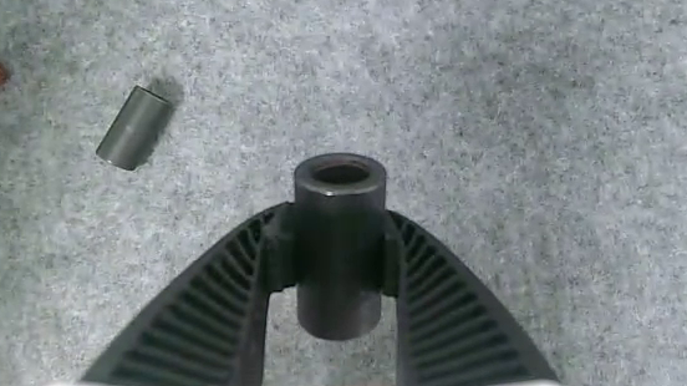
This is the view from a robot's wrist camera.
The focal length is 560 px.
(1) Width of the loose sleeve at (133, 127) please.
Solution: Approx. 2 cm.
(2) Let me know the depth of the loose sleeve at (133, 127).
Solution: Approx. 24 cm.
